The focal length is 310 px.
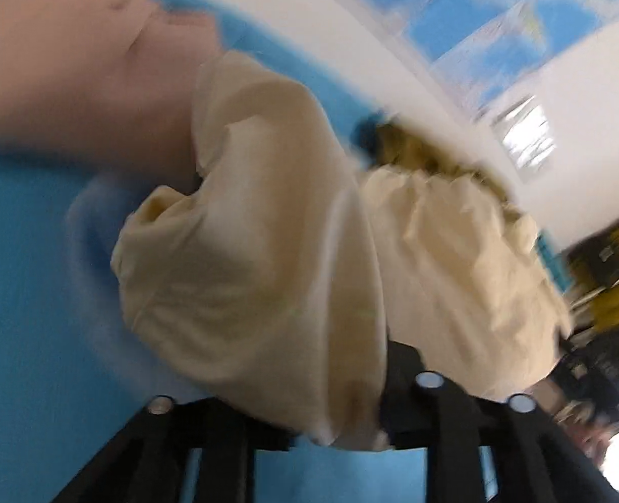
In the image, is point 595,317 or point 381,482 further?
point 595,317

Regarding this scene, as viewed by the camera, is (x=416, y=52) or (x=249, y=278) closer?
(x=249, y=278)

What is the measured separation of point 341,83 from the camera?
38.0cm

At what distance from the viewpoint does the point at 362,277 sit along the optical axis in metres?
0.08

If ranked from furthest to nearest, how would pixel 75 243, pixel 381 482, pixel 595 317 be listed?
pixel 595 317
pixel 381 482
pixel 75 243

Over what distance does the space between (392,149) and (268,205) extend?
347 mm

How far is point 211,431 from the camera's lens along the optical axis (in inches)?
2.54

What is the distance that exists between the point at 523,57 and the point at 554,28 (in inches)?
3.14

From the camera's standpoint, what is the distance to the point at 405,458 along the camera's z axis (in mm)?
219

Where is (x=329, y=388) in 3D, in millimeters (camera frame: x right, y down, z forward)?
(5, 37, 77)

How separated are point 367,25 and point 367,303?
37.4 centimetres

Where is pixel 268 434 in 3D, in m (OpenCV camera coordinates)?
(-0.012, 0.048, 0.072)

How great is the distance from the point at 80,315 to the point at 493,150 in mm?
638

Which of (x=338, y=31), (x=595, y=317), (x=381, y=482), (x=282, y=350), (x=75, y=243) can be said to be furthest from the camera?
(x=595, y=317)

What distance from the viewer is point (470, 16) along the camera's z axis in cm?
27.7

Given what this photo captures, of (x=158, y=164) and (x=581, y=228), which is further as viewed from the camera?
(x=581, y=228)

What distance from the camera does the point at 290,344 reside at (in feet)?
0.23

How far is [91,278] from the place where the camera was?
14.0 cm

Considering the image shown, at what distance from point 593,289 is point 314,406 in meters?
1.32

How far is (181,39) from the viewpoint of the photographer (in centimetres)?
21.0

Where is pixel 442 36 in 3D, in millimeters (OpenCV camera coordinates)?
(170, -285, 310)

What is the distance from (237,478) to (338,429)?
35 millimetres

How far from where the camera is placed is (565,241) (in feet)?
2.85
